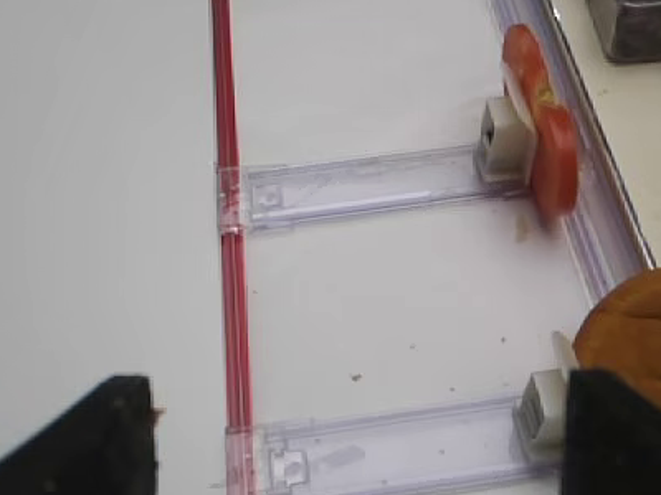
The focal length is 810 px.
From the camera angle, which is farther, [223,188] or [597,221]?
[223,188]

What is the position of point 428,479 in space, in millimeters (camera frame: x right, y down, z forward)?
(40, 93, 326)

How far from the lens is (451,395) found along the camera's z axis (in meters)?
0.344

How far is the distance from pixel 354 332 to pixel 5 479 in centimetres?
28.1

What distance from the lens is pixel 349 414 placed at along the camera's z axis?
0.343m

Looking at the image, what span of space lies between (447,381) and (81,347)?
6.47 inches

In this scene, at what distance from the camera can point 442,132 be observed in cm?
42.4

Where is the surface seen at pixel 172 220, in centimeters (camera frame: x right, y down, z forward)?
(-7.9, -1.4, 40.6)

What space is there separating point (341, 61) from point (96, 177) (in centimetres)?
14.8

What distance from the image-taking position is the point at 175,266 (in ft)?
1.281

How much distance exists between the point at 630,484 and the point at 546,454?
0.236 m

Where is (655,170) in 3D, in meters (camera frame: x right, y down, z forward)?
(0.161, -0.038, 0.399)

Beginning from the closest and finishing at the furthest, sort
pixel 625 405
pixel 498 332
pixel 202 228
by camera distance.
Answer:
pixel 625 405 < pixel 498 332 < pixel 202 228

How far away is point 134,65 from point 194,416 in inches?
8.65

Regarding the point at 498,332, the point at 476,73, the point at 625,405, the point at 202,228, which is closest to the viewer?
the point at 625,405

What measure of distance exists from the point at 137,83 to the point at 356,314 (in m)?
0.194

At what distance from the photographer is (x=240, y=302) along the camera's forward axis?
377 mm

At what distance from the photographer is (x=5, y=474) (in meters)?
0.089

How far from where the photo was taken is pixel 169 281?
0.386 meters

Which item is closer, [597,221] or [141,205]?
[597,221]

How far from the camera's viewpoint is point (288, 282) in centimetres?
38.1

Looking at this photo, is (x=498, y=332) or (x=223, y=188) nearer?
(x=498, y=332)

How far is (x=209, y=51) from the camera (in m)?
0.469
